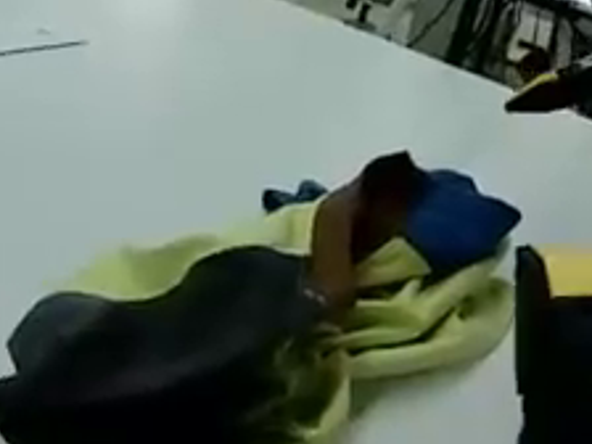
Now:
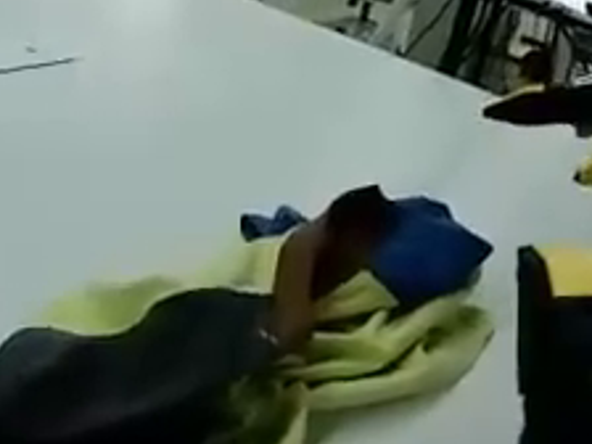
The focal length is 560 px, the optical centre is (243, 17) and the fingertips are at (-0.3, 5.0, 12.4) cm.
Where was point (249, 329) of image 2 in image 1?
[293, 289]
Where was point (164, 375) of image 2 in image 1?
[208, 336]
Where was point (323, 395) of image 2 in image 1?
[364, 362]
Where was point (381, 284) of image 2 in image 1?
[415, 251]
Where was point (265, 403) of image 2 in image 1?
[306, 371]
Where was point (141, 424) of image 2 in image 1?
[186, 386]
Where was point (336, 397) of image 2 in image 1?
[377, 365]
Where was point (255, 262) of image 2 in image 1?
[292, 225]
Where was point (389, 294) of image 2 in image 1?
[423, 262]
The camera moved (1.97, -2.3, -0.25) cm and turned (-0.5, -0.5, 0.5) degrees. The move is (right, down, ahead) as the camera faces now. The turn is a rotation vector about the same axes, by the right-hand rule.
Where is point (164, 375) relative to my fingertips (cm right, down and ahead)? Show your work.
Same point in image 1: (208, 336)
Lens distortion: too large to triangulate
Depth ~ 17.1 cm
Right of the camera ~ -2.9 cm
Down from the camera ~ 13.0 cm
Offset = (right, down, depth) - fingertips = (-2.9, 13.0, 17.1) - (-0.3, 5.0, 12.4) = (-2.6, 8.0, 4.7) cm
If I closed now, would that point be between the fingertips? no
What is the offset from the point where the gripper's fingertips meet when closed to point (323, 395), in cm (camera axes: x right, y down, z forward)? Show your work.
Same point in image 1: (364, 362)
Lens distortion: too large to triangulate
Depth ~ 21.8 cm
Right of the camera ~ 3.8 cm
Down from the camera ~ 17.8 cm
Offset = (right, down, depth) - fingertips = (3.8, 17.8, 21.8) - (-0.3, 5.0, 12.4) = (4.1, 12.8, 9.4) cm
If I closed now, would that point be between the fingertips? no
